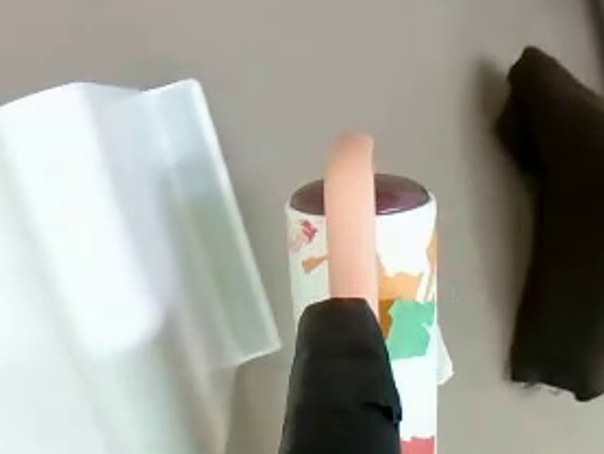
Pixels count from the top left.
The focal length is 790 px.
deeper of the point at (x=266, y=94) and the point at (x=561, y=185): the point at (x=561, y=185)
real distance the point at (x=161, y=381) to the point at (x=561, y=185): 25.2 cm
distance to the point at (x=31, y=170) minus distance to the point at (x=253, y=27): -14.0 cm
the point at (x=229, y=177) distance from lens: 30.3 cm
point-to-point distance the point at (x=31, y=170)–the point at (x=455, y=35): 26.3 cm
